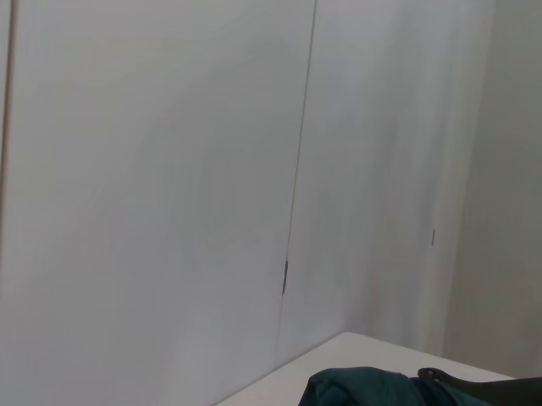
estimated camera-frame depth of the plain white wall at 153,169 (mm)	421
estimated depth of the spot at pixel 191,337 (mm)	498
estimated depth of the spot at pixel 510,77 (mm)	1465
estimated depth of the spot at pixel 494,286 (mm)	1477
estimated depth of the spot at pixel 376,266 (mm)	925
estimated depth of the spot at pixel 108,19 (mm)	364
